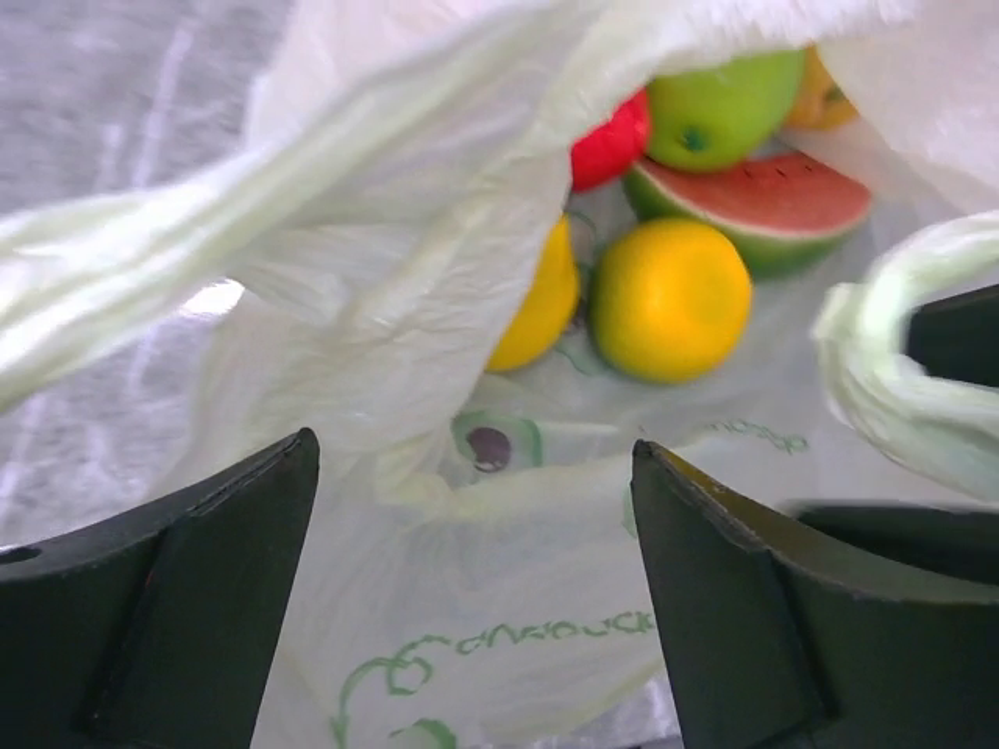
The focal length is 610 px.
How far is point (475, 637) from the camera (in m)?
0.28
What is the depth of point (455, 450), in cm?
28.3
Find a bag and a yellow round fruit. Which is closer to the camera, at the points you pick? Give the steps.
Bag: pixel (470, 609), depth: about 28.4 cm
Yellow round fruit: pixel (671, 295), depth: about 25.4 cm
Depths: 25.4 < 28.4
Answer: yellow round fruit
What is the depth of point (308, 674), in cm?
26.2
